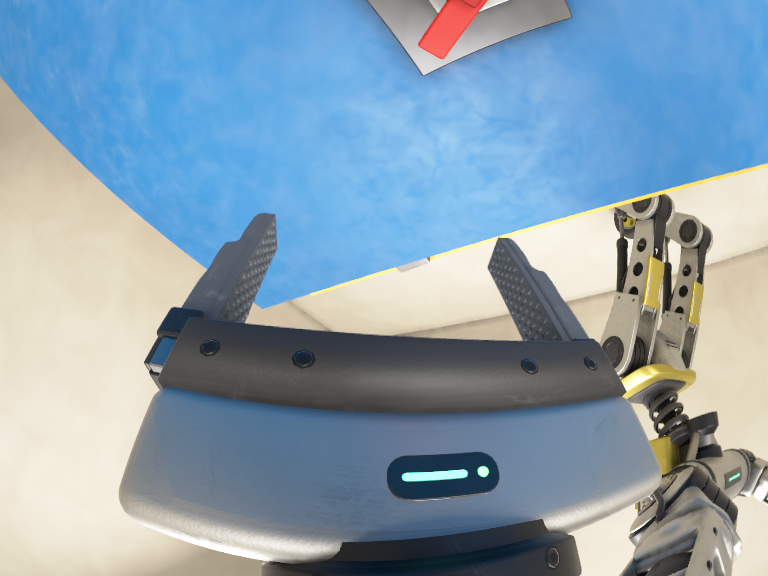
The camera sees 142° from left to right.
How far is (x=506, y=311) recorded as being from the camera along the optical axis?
5.923 feet

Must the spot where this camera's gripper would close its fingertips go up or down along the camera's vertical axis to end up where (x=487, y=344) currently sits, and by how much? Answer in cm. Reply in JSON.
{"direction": "down", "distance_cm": 3.7}

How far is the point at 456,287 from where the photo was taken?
1695mm

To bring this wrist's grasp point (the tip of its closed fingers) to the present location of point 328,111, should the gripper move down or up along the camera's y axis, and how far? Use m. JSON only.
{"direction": "up", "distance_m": 0.151}

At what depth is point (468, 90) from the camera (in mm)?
230

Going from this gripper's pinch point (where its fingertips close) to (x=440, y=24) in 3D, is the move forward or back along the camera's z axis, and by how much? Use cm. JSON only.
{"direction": "back", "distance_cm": 2.4}

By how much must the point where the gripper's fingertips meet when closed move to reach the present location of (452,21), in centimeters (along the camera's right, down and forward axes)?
(3.6, -12.5, -2.7)

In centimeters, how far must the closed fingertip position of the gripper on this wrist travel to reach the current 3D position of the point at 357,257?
30.4

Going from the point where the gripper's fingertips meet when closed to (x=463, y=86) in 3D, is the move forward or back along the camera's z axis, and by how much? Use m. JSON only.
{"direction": "forward", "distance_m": 0.077}

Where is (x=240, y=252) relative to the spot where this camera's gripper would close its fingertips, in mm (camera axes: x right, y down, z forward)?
(-56, 10, -43)

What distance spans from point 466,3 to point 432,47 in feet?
0.115

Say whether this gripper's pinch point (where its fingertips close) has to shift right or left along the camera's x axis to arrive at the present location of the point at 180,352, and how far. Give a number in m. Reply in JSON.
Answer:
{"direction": "left", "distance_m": 0.045}

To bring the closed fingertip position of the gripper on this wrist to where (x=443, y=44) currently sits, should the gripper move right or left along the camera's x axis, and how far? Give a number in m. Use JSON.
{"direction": "right", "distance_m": 0.032}

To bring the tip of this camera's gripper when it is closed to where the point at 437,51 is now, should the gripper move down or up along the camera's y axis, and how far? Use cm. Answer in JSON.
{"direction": "up", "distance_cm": 11.4}

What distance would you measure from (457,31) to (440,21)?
0.037ft

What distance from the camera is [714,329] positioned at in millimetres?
927

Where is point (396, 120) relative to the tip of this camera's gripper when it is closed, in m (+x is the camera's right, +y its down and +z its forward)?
(0.010, -0.138, 0.118)

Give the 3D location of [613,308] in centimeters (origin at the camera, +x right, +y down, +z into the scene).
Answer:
(56.3, 5.0, 61.3)

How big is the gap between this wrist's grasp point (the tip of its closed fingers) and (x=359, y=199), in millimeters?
227
